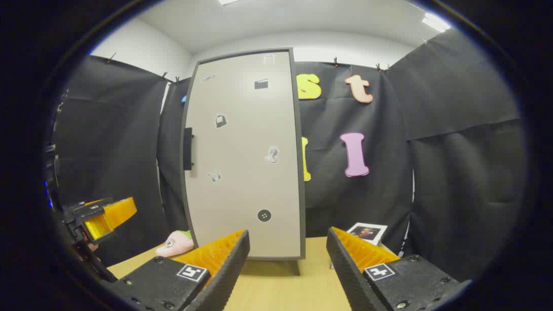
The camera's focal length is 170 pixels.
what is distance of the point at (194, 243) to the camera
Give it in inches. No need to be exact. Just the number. 17
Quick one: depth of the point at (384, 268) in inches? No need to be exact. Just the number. 2
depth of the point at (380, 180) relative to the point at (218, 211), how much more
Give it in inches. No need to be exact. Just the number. 15
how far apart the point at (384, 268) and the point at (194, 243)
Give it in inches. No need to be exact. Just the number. 23
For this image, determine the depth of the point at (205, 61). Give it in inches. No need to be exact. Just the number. 20
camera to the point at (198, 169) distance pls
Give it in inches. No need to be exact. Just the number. 18
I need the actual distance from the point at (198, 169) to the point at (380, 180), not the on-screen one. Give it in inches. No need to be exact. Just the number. 37
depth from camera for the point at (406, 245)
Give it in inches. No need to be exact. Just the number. 26
